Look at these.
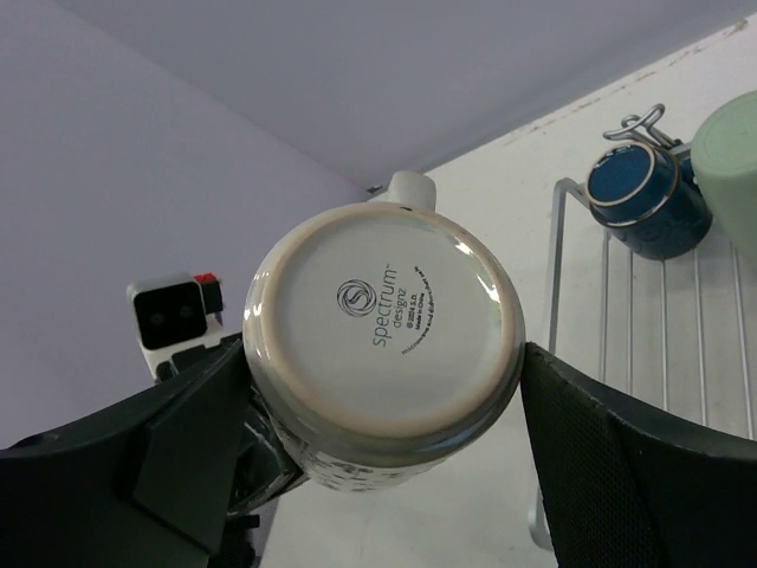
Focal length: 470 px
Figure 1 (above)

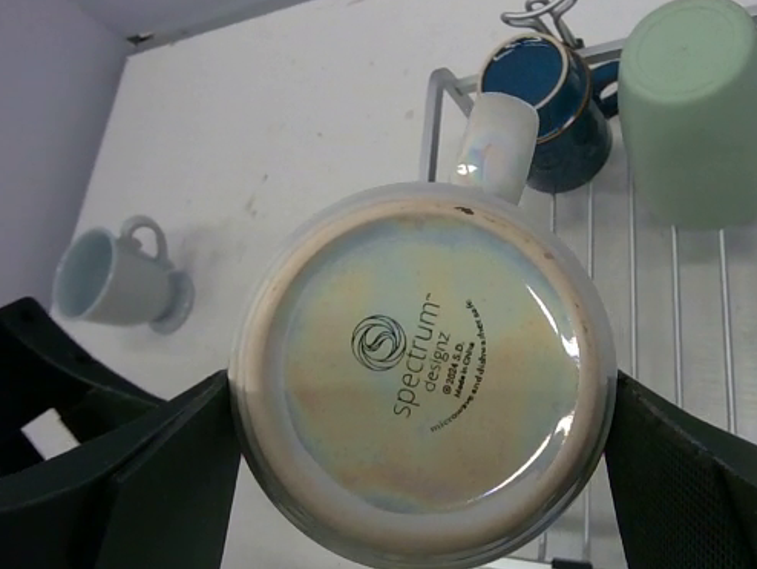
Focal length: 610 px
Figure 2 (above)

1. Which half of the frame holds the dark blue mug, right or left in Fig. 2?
Right.
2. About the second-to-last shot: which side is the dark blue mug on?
Right.
